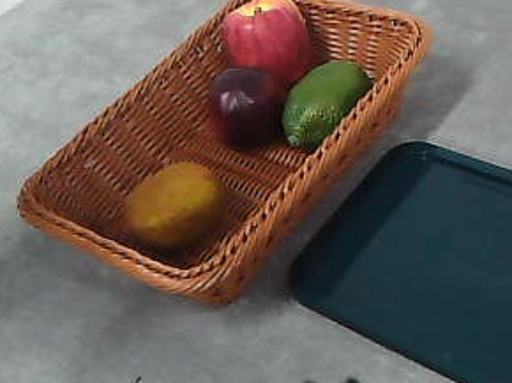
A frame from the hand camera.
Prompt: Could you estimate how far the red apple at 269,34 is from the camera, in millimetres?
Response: 616 millimetres

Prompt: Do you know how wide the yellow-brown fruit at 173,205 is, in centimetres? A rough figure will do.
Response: 7 centimetres

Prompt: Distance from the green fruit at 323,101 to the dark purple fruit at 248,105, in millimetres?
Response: 57 millimetres

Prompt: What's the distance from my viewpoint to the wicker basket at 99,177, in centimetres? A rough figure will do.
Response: 60 centimetres

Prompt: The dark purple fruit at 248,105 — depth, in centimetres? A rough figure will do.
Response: 58 centimetres

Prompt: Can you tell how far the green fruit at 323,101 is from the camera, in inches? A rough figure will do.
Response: 22 inches

